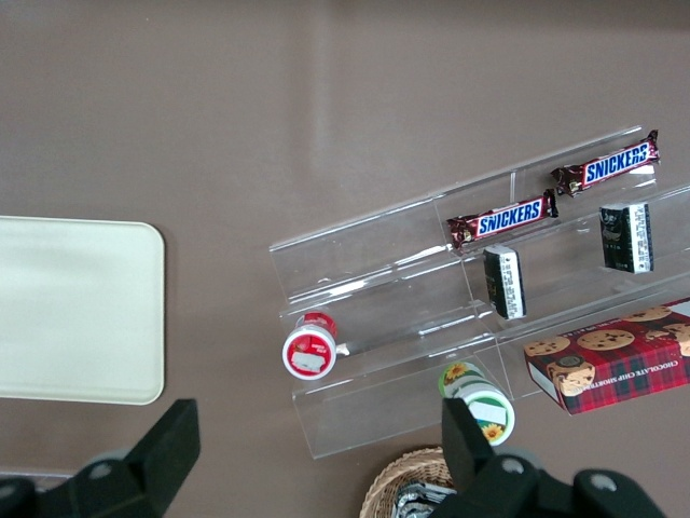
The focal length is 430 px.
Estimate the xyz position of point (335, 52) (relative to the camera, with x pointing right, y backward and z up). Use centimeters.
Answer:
(-2.1, -56.0, 26.6)

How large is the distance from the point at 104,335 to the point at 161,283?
0.375ft

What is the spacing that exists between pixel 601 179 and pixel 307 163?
0.359m

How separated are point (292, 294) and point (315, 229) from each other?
95 millimetres

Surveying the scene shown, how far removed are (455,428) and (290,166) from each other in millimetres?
497

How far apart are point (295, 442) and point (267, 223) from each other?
315mm

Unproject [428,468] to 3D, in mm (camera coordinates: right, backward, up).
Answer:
(109, -607, -301)

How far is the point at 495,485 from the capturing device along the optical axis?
0.311ft

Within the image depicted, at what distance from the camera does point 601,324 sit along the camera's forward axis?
1.445 ft

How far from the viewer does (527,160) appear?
568 millimetres

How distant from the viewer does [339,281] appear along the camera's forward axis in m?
0.586

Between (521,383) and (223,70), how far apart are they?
1.805 feet

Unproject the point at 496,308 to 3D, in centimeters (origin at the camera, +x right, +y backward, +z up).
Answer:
(16.1, -47.7, -5.8)

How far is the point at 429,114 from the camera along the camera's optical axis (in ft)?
1.859

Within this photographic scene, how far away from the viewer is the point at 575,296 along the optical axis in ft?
1.888

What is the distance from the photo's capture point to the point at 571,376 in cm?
36.6

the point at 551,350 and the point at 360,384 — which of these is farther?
the point at 360,384

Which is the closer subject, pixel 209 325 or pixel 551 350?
pixel 551 350

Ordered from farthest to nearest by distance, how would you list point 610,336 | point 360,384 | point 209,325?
1. point 209,325
2. point 360,384
3. point 610,336

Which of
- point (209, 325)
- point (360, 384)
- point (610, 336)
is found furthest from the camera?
point (209, 325)

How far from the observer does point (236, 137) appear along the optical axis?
1.882 ft

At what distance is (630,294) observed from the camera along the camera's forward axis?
1.706 ft
